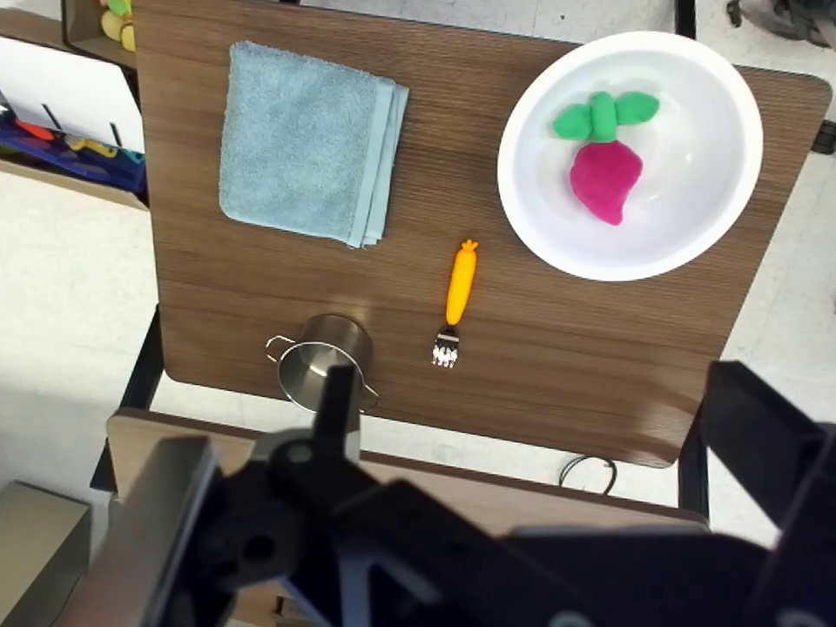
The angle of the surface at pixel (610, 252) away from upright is 35 deg.
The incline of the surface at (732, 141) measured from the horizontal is 52 deg.
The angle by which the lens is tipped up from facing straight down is 31 deg.
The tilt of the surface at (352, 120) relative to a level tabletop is 8 deg.
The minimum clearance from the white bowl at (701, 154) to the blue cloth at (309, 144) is 0.092 meters.
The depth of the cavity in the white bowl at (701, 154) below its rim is 0.056 meters.
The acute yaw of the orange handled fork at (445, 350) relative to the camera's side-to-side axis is 79 deg.
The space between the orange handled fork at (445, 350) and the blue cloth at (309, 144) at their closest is 0.079 meters.
